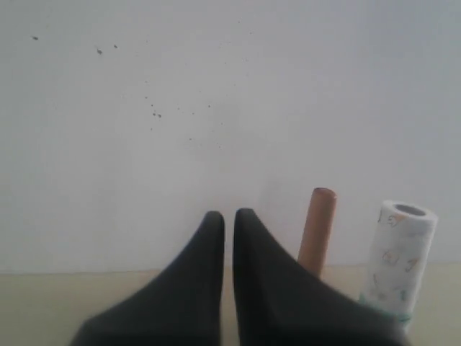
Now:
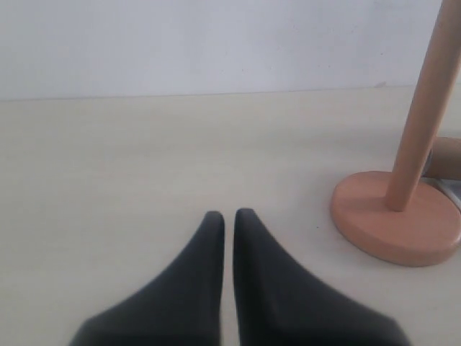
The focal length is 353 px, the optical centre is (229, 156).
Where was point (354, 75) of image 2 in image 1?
hidden
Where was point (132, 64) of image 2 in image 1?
[38, 245]
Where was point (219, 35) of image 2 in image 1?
[129, 222]
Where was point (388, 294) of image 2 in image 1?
out of view
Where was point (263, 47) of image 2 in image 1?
[170, 232]
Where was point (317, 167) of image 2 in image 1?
out of view
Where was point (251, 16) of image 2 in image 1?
[160, 208]
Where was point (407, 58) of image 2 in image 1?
[290, 244]
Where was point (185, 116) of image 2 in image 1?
[84, 304]
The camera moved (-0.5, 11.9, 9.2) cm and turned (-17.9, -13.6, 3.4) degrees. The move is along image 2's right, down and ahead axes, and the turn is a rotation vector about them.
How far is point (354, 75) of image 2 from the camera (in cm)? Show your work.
Match in image 1: hidden, so can't triangulate
Depth by eye ≈ 67.4 cm
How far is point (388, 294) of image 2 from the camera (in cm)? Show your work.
Match in image 1: out of view, so can't triangulate
Depth by eye ≈ 29.9 cm
